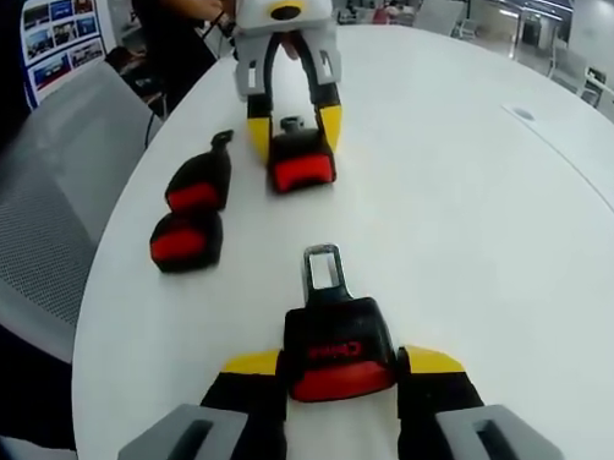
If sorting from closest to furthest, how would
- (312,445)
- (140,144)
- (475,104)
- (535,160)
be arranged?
(312,445) → (535,160) → (475,104) → (140,144)

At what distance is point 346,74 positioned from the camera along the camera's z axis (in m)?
0.430

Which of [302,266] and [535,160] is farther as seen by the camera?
[535,160]

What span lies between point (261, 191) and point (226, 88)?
1.345 ft

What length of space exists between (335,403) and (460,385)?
0.067m

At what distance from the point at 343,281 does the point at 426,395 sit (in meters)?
0.086

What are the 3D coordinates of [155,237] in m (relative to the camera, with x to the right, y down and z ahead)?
(-0.108, 0.004, 0.162)

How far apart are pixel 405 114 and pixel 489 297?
0.807ft

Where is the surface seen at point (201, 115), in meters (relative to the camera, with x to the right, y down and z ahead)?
(-0.189, -0.200, 0.398)

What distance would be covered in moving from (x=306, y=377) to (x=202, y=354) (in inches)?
2.91

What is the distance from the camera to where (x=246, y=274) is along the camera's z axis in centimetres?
16.8

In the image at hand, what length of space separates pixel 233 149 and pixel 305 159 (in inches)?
5.04

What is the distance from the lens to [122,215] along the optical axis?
0.803ft

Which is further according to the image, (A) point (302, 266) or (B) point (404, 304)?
(A) point (302, 266)

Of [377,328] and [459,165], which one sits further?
[459,165]

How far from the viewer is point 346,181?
0.212 m

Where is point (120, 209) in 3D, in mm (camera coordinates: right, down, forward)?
(-228, -27, 255)

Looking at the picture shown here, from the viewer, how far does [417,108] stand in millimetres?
296

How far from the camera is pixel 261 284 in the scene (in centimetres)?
16.1

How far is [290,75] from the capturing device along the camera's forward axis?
1.559 ft

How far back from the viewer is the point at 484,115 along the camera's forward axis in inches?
10.74

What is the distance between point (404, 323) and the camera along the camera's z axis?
12.8cm

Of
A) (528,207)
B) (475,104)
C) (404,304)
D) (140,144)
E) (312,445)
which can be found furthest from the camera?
(140,144)
